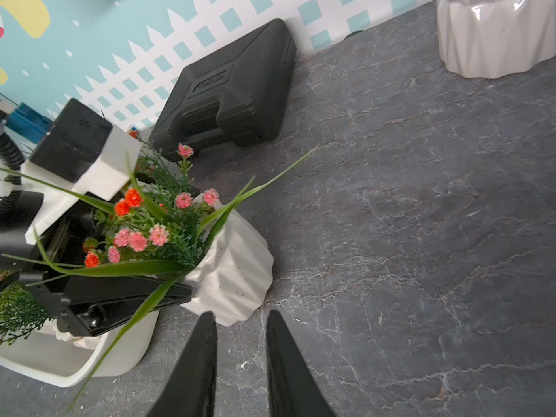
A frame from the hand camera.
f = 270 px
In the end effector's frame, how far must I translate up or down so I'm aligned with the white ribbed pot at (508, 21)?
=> 10.0 cm up
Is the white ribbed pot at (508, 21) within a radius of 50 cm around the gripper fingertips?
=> yes
